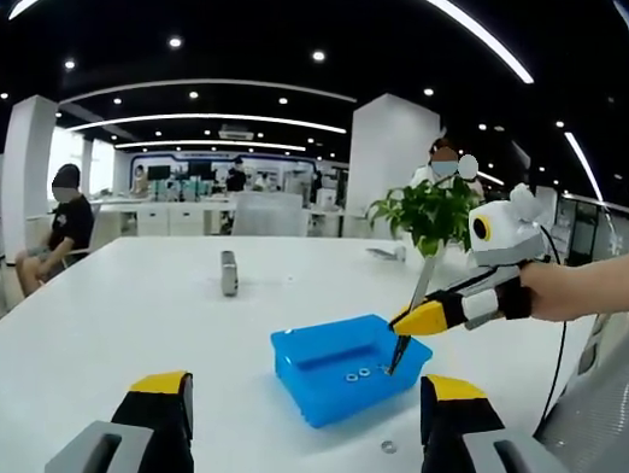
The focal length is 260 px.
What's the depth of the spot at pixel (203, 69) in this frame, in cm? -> 270.2 centimetres
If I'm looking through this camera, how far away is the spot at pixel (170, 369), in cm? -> 25.1 centimetres
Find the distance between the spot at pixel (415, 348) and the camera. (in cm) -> 28.7 centimetres
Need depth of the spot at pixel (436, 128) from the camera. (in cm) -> 315.6 centimetres
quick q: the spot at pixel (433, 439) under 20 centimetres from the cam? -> yep
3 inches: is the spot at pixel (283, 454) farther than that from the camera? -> yep
